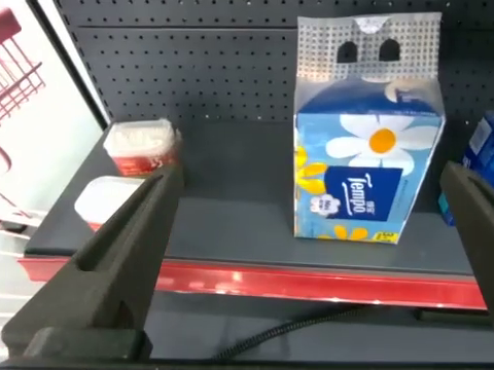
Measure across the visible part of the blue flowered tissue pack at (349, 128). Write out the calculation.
Physical size ≈ 13.4 cm
Endpoints: (294, 128), (443, 128)
Size in the image = 443 − 294 = 149 px
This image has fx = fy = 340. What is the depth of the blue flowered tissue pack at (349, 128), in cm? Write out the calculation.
Depth = focal length × physical size / size in the image = 340 × 13.4 / 149 = 30.6 cm
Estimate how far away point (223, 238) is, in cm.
45.1
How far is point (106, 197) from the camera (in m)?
0.40
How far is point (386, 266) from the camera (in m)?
0.42
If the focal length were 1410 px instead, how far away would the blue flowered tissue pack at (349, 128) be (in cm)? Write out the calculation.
Depth = focal length × physical size / size in the image = 1410 × 13.4 / 149 = 126.8 cm
